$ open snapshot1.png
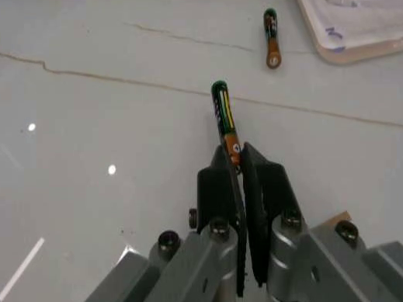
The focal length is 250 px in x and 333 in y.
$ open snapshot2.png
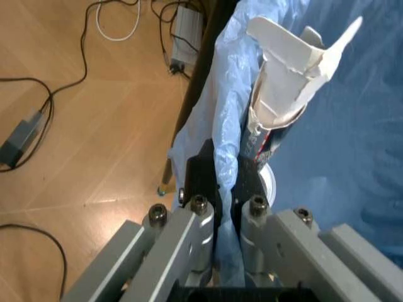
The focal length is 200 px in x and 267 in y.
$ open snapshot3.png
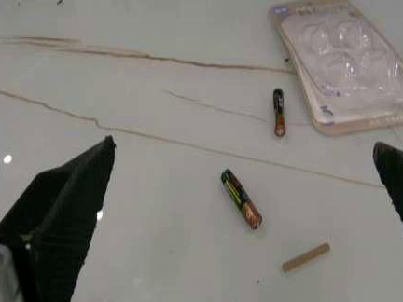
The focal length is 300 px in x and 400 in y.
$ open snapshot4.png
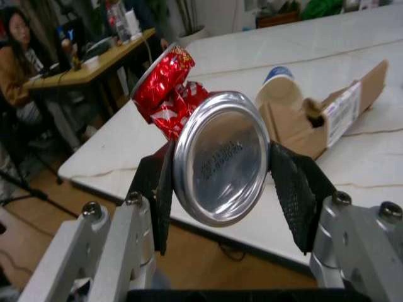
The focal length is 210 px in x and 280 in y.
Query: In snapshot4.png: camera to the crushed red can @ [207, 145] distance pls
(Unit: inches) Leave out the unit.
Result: 4.5
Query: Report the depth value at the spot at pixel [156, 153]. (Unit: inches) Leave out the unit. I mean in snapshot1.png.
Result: 5.9
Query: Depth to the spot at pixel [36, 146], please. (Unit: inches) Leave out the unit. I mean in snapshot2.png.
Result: 30.2
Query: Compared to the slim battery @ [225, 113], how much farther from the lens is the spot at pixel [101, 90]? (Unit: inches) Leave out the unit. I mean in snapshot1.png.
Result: 1.6
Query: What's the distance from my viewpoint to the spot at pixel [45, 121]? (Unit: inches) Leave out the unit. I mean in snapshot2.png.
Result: 31.3
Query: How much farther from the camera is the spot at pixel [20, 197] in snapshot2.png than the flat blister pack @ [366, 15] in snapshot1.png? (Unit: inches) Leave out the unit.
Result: 21.3
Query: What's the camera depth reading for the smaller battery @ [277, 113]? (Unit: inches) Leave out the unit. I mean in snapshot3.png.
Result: 10.8
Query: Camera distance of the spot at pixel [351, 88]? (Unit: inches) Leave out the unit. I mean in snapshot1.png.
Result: 6.1
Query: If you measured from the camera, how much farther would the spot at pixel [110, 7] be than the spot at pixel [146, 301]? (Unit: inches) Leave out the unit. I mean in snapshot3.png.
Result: 9.5
